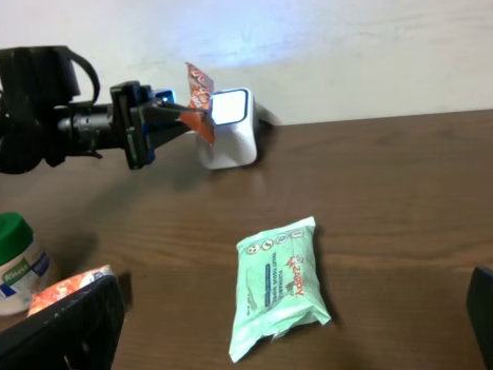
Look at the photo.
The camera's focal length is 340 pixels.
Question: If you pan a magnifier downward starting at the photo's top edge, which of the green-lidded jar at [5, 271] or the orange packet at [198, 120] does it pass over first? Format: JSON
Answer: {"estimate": "the orange packet"}

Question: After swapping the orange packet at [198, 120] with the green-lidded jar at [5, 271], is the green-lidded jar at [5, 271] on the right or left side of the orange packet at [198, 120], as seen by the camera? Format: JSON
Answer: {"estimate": "right"}

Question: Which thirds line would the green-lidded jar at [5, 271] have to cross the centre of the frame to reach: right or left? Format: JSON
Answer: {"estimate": "right"}

